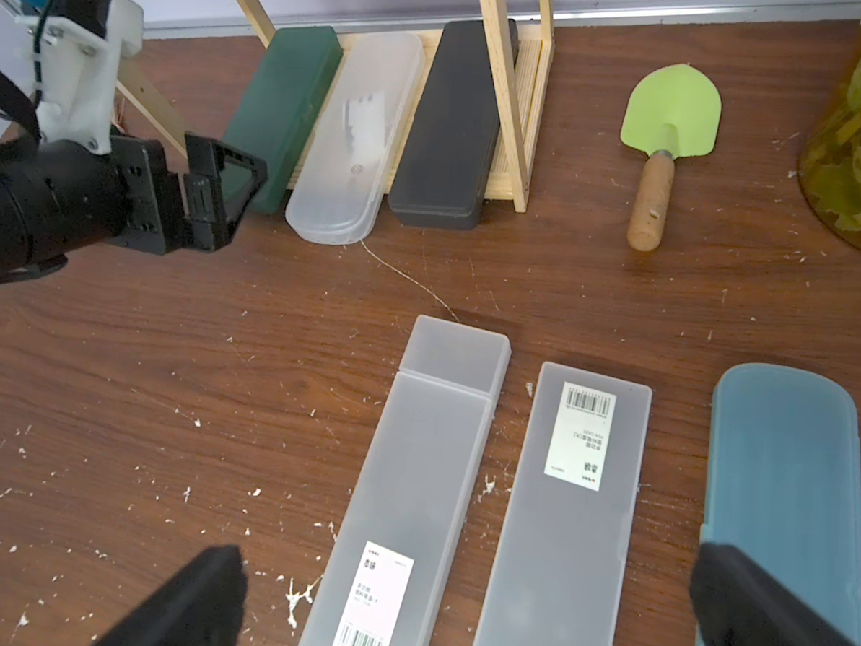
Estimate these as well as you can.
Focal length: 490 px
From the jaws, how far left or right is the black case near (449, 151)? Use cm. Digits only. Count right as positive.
-0.3
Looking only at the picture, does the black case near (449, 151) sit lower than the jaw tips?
no
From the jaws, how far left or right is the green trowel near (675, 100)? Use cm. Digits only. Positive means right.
18.8
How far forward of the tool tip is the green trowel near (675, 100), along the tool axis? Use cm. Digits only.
37.8
